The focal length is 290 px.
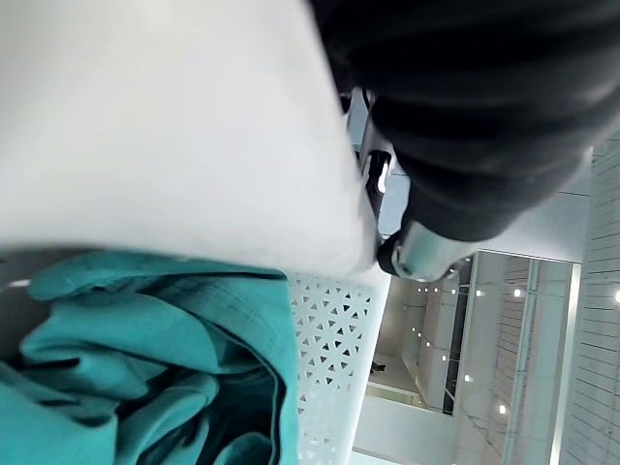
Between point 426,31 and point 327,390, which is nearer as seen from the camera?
point 426,31

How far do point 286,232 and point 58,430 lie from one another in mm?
67

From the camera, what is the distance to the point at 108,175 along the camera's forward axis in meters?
0.055

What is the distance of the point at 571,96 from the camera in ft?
0.123

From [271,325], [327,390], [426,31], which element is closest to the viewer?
[426,31]

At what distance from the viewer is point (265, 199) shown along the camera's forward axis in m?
0.069

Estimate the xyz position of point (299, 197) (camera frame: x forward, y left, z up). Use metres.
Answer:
(0.071, 0.004, 0.011)

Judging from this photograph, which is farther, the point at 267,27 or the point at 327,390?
the point at 327,390

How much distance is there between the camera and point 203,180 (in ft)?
0.197

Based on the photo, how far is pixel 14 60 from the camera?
3.7 cm

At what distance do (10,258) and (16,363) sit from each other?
2.8 cm

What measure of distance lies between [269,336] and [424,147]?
7.2 cm

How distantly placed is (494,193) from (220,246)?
68 mm

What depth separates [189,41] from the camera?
0.126 ft

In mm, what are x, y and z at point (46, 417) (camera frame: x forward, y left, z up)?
(60, 57, -37)

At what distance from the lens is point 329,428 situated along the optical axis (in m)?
0.156

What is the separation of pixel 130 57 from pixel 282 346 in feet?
0.274

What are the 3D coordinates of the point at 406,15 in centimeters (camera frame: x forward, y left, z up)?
(3.7, -1.1, 2.9)

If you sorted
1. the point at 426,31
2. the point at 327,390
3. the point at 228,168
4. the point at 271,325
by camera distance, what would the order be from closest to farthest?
the point at 426,31 → the point at 228,168 → the point at 271,325 → the point at 327,390

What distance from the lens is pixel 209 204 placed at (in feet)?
0.221

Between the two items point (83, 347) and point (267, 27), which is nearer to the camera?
point (267, 27)

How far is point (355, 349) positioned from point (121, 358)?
0.369 feet

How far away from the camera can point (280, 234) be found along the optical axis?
8.6 centimetres
